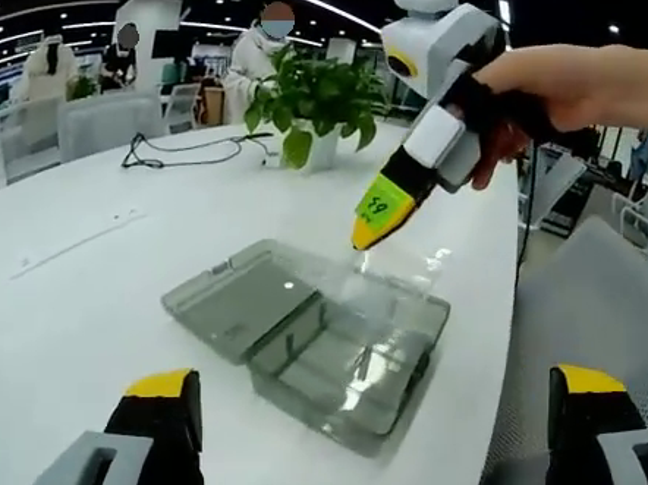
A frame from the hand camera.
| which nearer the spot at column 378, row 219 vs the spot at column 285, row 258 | The spot at column 378, row 219. |
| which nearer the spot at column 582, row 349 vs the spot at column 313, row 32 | The spot at column 582, row 349. |
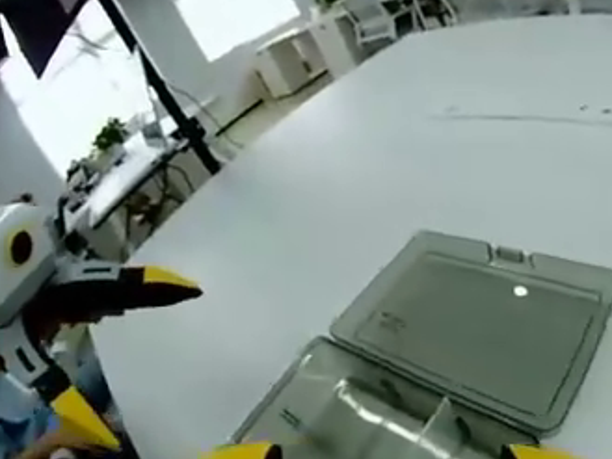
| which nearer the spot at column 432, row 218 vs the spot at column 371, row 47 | The spot at column 432, row 218. |
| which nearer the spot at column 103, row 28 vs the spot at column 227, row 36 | The spot at column 103, row 28. |
